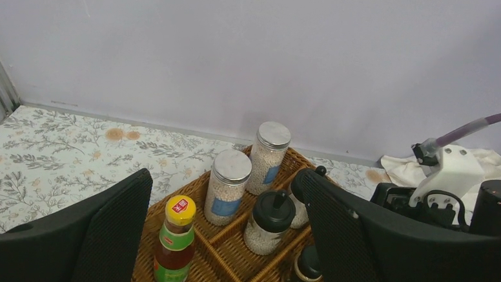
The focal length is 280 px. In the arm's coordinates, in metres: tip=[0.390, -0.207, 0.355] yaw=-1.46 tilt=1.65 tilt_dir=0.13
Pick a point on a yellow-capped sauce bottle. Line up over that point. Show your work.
Yellow-capped sauce bottle: pixel (174, 248)
Going straight down, the gripper lands: below the image
Offset right in the image ≈ -0.031 m
Offset up in the image ≈ 0.047 m
Image right, in the arm's axes = (cos(yaw), sin(yaw)) = (cos(-1.46), sin(-1.46)) = (0.111, -0.994)
Image up, in the arm's axes = (-sin(yaw), cos(yaw)) = (0.994, 0.111)
Move = offset right × image right + offset up × image up = -0.031 × (0.111, -0.994) + 0.047 × (0.994, 0.111) = (0.043, 0.036) m
Goal = tip + move = (0.390, -0.207) + (0.043, 0.036) = (0.433, -0.171) m
Distance to move = √(0.043² + 0.036²) = 0.056 m
Lined up to begin with (within 0.02 m)? 0.056 ≥ 0.02, so no
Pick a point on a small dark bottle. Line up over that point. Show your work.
Small dark bottle: pixel (302, 271)
Going straight down, the gripper lands: below the image
Offset right in the image ≈ 0.144 m
Offset up in the image ≈ 0.049 m
Image right, in the arm's axes = (cos(yaw), sin(yaw)) = (cos(-1.46), sin(-1.46)) = (0.111, -0.994)
Image up, in the arm's axes = (-sin(yaw), cos(yaw)) = (0.994, 0.111)
Move = offset right × image right + offset up × image up = 0.144 × (0.111, -0.994) + 0.049 × (0.994, 0.111) = (0.065, -0.138) m
Goal = tip + move = (0.390, -0.207) + (0.065, -0.138) = (0.455, -0.345) m
Distance to move = √(0.065² + (-0.138)²) = 0.153 m
Lined up to begin with (within 0.02 m)? 0.153 ≥ 0.02, so no
